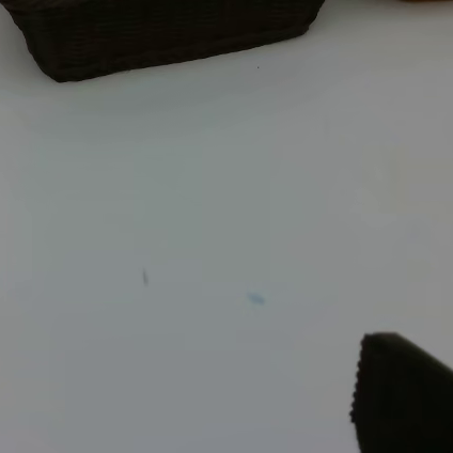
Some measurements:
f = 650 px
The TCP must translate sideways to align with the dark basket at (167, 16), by two centimetres to the right.
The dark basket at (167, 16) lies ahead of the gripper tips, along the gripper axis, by thirty-nine centimetres.
